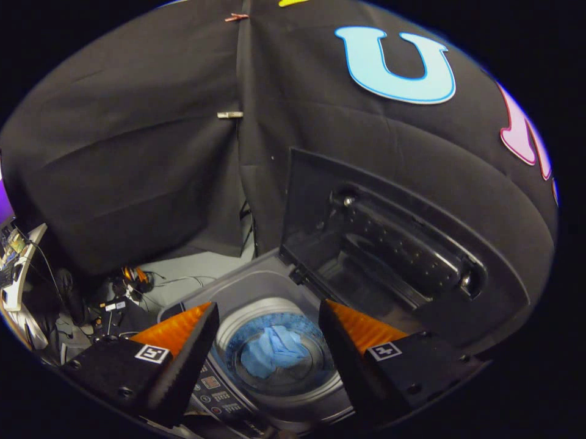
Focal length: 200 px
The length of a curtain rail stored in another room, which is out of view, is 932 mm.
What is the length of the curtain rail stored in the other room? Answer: 932 mm
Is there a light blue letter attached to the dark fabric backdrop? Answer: Yes, there is.
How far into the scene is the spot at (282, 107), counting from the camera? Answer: 62.9 centimetres
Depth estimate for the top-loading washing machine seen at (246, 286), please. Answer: 31.0 centimetres
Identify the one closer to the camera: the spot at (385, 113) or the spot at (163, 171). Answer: the spot at (385, 113)
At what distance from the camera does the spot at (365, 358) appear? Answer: 6.9 centimetres
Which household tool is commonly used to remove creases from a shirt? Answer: A clothes iron
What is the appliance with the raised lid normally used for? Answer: Washing clothes
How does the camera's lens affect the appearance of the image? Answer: The wide-angle lens gives the image a curved, fisheye appearance with black corners.
